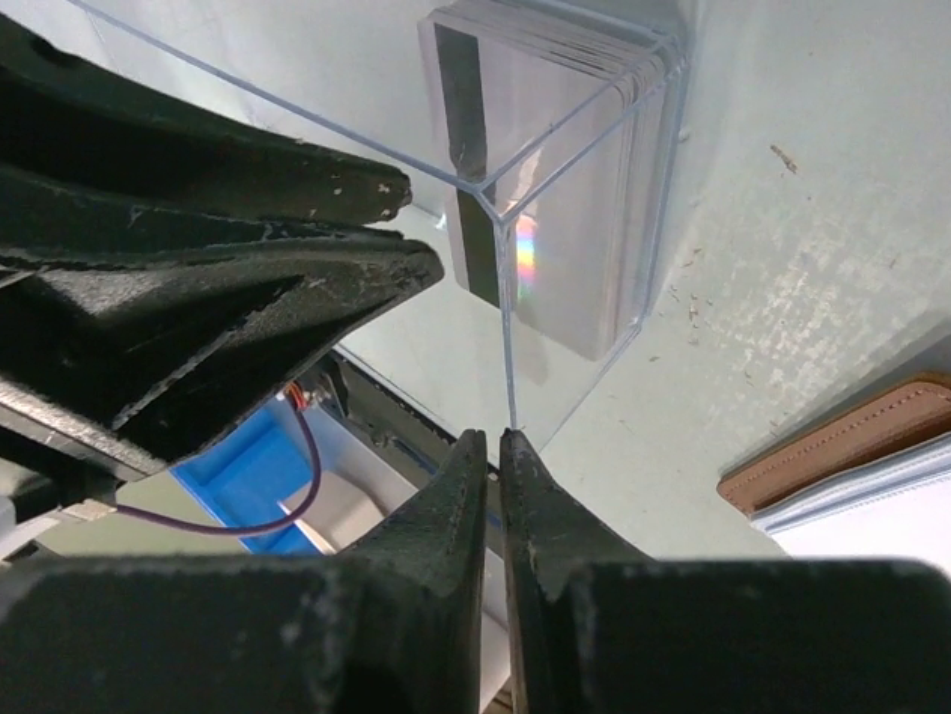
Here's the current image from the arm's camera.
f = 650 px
What's the horizontal offset of the brown cover seen at (930, 405) from the tool tip in this view? Use inches.
right: 3.8
